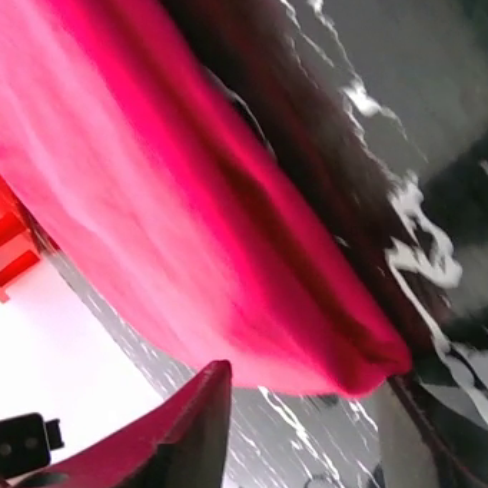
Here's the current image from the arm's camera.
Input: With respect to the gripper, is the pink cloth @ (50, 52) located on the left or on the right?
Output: left
